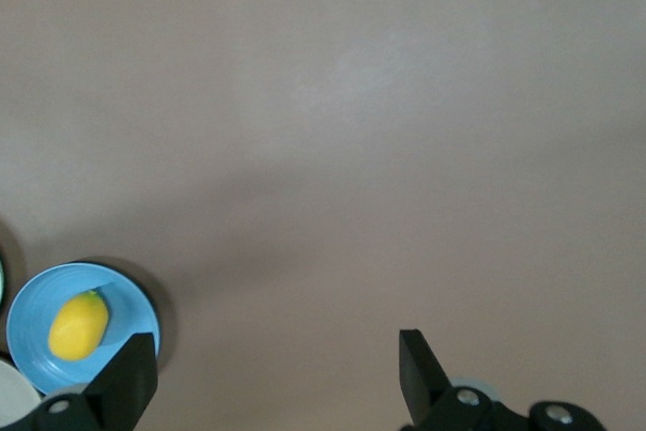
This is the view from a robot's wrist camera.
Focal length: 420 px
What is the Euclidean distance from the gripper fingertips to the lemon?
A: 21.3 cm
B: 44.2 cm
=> B
